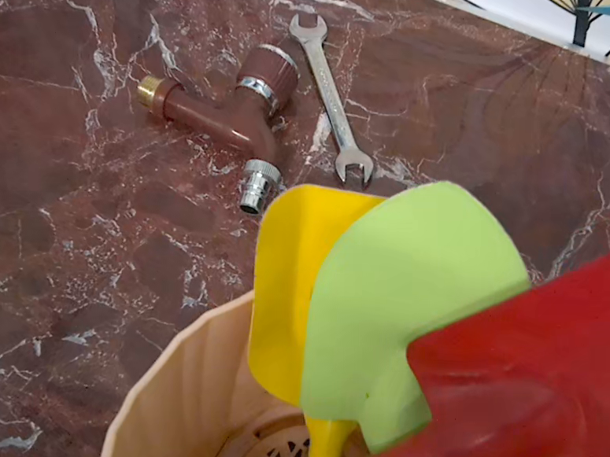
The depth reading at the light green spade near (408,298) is 17.1 cm.
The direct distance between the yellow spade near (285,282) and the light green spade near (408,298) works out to 4.1 cm.
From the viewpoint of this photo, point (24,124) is 36.2 cm away.
